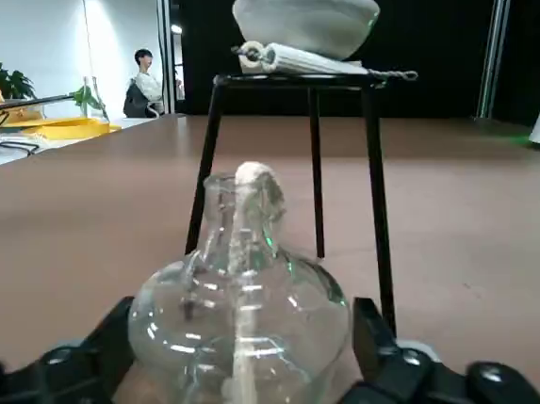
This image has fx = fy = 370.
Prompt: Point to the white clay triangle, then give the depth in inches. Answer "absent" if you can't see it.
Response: (297, 59), 6 in

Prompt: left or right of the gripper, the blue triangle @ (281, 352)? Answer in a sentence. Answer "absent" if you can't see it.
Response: absent

